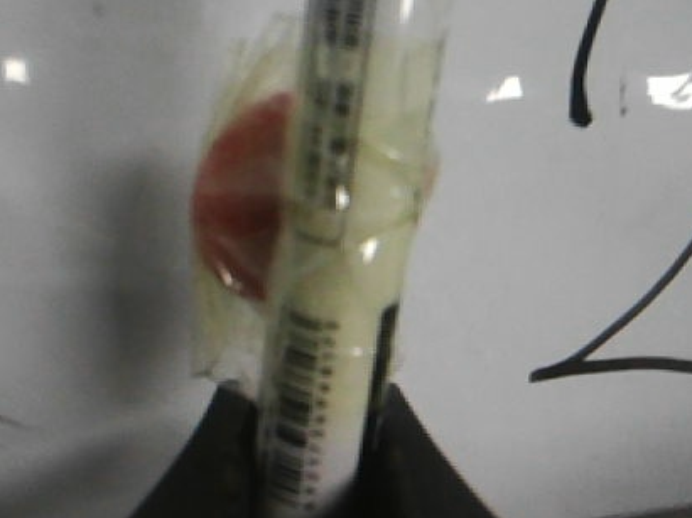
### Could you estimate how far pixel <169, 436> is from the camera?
Approx. 14.5 cm

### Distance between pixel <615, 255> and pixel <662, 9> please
Approx. 5.0 cm

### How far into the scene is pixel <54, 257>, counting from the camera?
Approx. 12.6 cm

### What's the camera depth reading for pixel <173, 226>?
Approx. 13.3 cm

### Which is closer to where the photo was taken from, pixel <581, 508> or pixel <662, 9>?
Pixel <662, 9>

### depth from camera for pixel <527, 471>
Approx. 18.7 cm

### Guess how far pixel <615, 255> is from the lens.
Approx. 17.8 cm

